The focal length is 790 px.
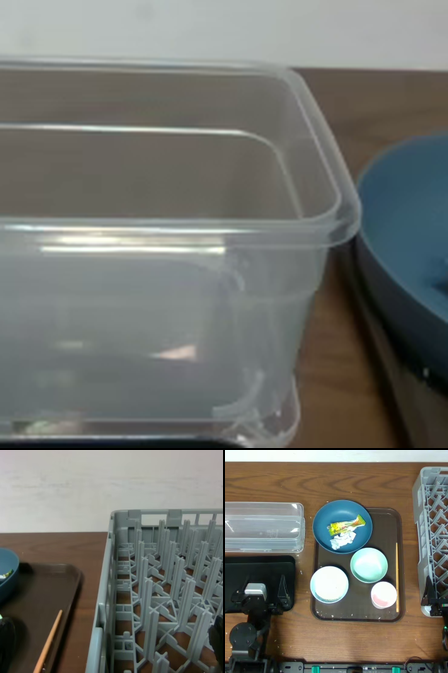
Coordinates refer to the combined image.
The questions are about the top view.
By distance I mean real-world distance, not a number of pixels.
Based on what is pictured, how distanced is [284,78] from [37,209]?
0.456 ft

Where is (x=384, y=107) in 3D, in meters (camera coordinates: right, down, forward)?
(0.111, -0.083, 0.572)

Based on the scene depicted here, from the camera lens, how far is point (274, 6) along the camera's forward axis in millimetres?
598

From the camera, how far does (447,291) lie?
390mm

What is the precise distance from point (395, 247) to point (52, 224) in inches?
7.74

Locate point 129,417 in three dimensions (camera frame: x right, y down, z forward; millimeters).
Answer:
(-37, 75, 306)

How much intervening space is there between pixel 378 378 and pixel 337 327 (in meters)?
0.034

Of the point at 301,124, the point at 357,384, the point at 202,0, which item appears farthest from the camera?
the point at 202,0

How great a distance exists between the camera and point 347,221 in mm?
256

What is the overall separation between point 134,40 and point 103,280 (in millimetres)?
379

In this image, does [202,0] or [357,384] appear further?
[202,0]

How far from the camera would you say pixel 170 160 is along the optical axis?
0.376 metres

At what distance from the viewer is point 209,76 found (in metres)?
0.352

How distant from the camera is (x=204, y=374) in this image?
29.4 centimetres

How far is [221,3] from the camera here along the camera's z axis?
59.1 centimetres

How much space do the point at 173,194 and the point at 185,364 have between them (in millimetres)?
119

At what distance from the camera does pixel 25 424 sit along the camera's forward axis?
0.984 ft

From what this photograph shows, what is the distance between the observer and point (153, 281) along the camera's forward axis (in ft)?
0.849

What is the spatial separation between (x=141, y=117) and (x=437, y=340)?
0.518 ft

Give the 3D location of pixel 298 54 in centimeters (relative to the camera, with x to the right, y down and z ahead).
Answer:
(5.7, -13.3, 62.3)

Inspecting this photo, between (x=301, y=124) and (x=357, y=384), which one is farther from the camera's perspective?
(x=357, y=384)

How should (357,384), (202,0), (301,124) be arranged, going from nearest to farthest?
(301,124) < (357,384) < (202,0)
